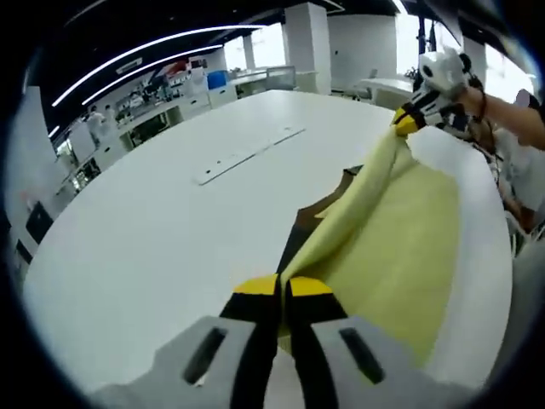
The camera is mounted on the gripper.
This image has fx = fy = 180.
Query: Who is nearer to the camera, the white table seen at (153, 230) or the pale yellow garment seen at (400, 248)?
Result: the pale yellow garment
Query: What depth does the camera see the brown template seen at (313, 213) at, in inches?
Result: 8.8 inches
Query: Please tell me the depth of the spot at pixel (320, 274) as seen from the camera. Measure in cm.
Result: 14.2 centimetres
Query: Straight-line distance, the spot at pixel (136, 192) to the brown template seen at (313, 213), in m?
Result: 0.393 metres
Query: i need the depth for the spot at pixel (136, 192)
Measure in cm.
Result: 32.1 centimetres
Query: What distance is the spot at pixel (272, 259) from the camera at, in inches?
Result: 7.4 inches
